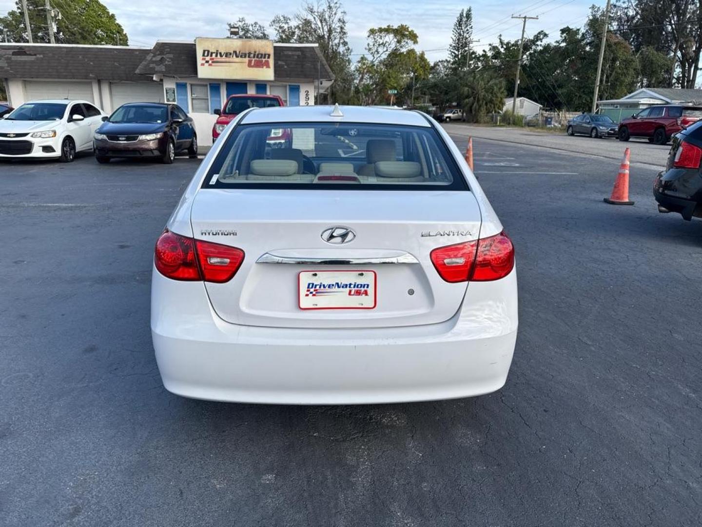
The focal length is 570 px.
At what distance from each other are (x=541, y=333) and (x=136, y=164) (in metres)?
12.7

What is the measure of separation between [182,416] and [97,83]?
2714 cm

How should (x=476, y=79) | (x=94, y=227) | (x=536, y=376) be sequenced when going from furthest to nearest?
(x=476, y=79)
(x=94, y=227)
(x=536, y=376)

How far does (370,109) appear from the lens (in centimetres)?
410

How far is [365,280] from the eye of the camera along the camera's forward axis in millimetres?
2506

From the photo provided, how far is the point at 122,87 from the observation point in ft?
87.8

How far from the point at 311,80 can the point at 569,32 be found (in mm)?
57904

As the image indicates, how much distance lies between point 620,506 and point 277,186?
2157 millimetres

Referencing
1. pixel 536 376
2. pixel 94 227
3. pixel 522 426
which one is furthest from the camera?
pixel 94 227

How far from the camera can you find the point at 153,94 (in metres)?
26.9

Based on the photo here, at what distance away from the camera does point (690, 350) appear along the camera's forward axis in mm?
3977

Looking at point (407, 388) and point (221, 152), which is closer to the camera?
point (407, 388)

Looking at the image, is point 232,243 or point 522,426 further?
point 522,426

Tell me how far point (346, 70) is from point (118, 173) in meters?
48.3

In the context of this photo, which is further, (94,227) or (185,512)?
(94,227)

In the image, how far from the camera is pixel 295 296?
8.21 ft

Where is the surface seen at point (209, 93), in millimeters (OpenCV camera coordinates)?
(-6141, -7367, 24734)

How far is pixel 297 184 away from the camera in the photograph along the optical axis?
296 centimetres

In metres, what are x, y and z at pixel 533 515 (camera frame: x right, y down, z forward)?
(0.77, 1.06, 2.41)

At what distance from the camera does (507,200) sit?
32.1ft

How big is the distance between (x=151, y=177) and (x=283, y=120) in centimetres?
944

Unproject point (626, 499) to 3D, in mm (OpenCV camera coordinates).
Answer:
(1207, 1034, 2502)

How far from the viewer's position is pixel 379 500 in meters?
2.49
